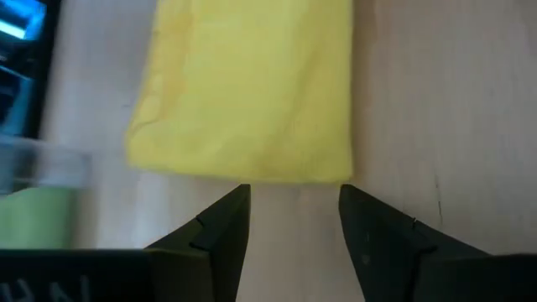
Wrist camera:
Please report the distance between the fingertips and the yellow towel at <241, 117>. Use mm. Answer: 53
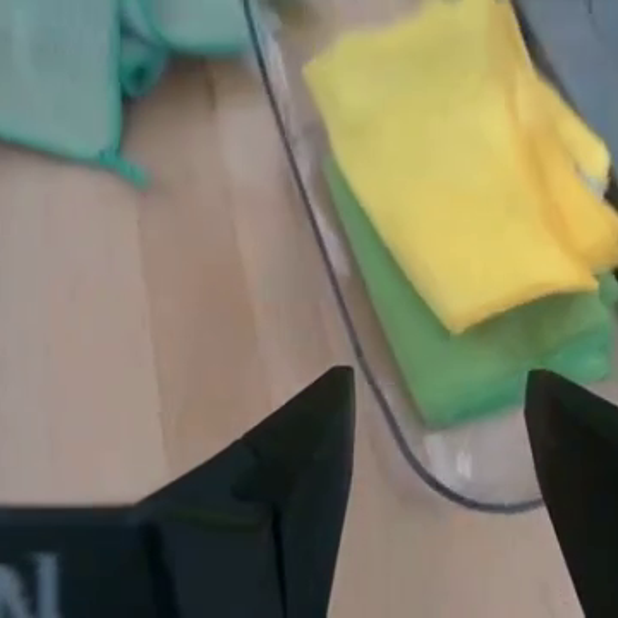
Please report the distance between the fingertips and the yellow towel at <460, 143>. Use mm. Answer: 179
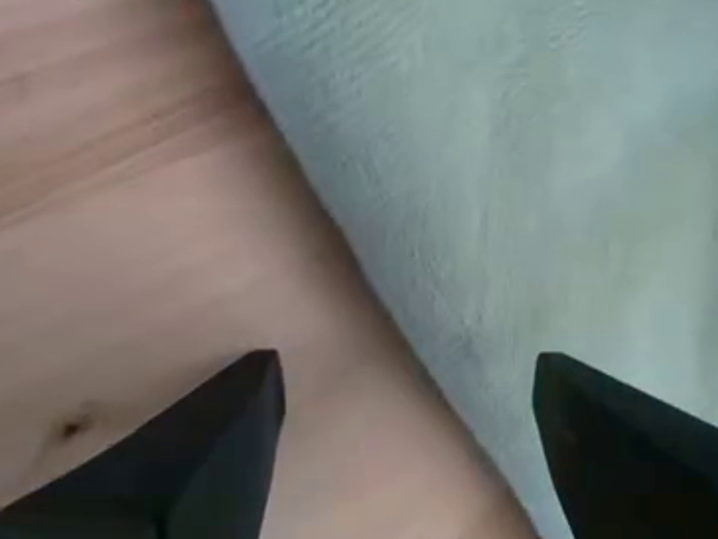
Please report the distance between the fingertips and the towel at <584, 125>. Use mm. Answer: 77
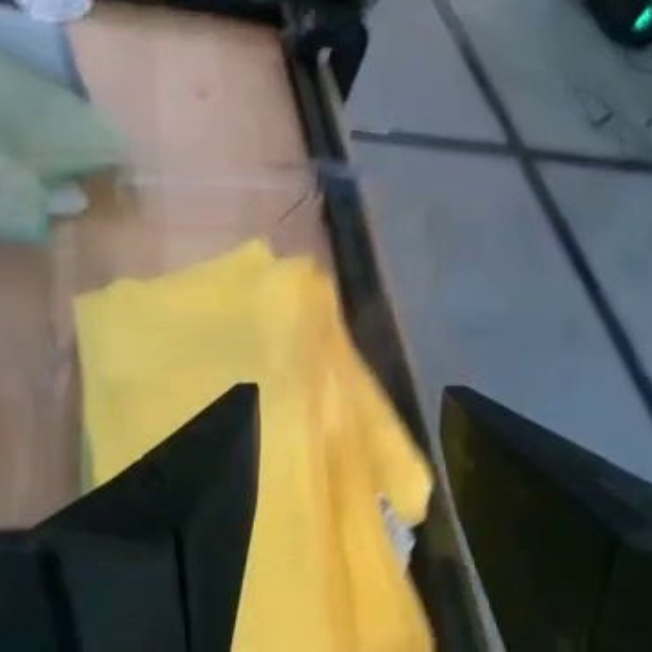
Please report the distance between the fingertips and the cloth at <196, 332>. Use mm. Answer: 139
